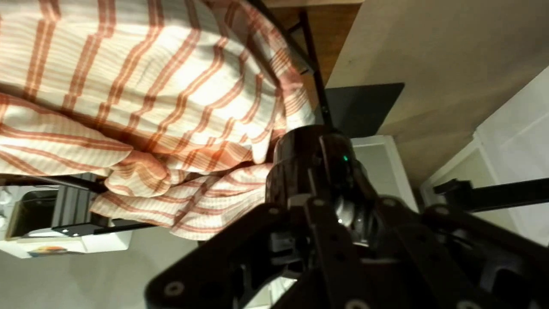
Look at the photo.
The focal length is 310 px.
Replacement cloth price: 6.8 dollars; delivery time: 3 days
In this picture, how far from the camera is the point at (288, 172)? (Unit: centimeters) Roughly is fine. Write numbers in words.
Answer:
seventeen centimetres
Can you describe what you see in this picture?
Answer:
I see a white cloth with orange-red stripes beside my black gripper, with a dark rounded object at the gripper and furniture in the background.
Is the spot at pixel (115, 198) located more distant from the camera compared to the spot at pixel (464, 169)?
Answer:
no
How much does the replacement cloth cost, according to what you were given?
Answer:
6.8 dollars
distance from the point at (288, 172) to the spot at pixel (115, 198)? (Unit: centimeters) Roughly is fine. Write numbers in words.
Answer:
thirty-five centimetres
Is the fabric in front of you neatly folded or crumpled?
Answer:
Crumpled
